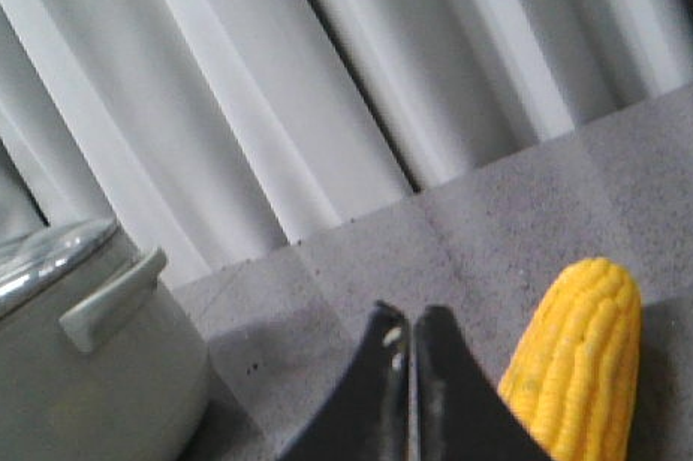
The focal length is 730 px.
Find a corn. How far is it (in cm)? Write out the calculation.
Pixel: (569, 383)
Opposite edges: (509, 366), (635, 387)
Span in the image = √((635 - 509)² + (387 - 366)²) = 128 px
Actual span ≈ 4.8 cm
Distance = focal length · actual span / span in the image = 730 · 4.8 / 128 = 27.4 cm
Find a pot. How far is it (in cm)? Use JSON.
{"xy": [66, 362], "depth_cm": 37.7}
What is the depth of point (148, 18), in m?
0.754
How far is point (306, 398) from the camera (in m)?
0.440
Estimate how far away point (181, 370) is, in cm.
43.9
